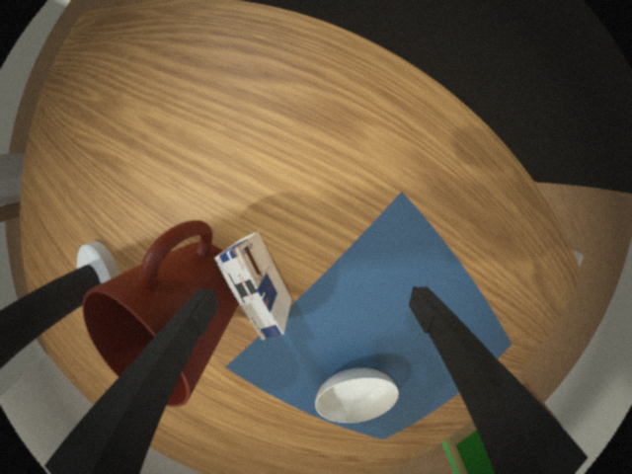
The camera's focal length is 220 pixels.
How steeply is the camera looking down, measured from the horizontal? 77 degrees.
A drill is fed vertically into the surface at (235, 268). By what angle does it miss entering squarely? 0 degrees.
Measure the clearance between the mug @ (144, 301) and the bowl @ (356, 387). 11 cm.
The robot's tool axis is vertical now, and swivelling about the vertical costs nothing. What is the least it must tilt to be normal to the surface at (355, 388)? 0 degrees.
